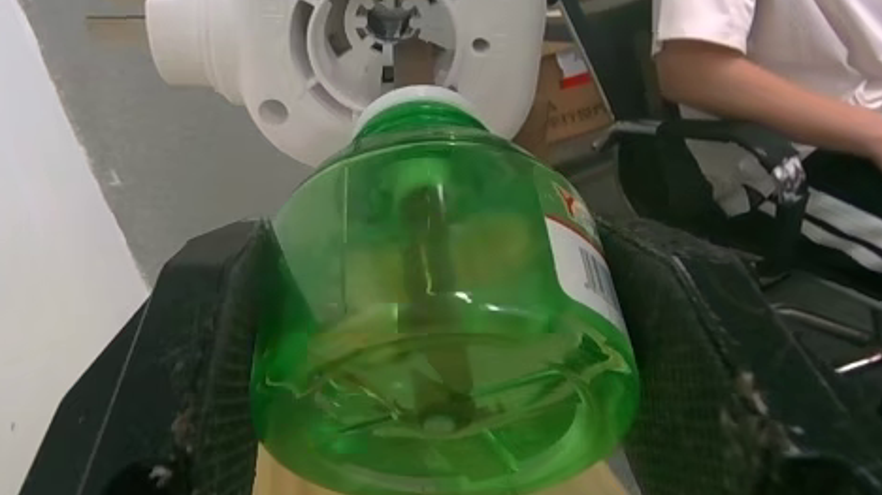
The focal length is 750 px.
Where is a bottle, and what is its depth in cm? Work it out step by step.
Pixel: (445, 351)
Opposite edges: (270, 295), (613, 295)
Apparent size = 613 - 270 = 343 px
Physical size ~ 3.8 cm
Depth = focal length * physical size / apparent size = 750 * 3.8 / 343 = 8.3 cm
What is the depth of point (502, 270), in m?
0.078
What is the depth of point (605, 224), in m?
0.093
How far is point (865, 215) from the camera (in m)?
0.928
